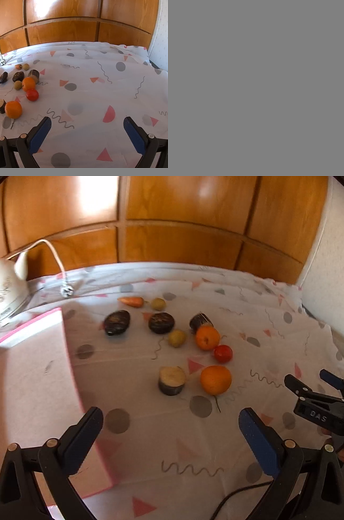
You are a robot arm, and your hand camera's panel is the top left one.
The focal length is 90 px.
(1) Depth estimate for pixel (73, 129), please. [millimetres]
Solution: Pixel (73, 129) sits about 139 millimetres away.
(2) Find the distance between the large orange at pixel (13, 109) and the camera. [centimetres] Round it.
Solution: Around 13 centimetres.
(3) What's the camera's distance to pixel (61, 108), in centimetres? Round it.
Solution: About 17 centimetres.
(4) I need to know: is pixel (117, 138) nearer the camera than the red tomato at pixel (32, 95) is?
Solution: Yes
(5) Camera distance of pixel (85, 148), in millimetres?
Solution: It's roughly 113 millimetres from the lens.
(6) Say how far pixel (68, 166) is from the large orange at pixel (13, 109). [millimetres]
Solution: Best guess: 143 millimetres.
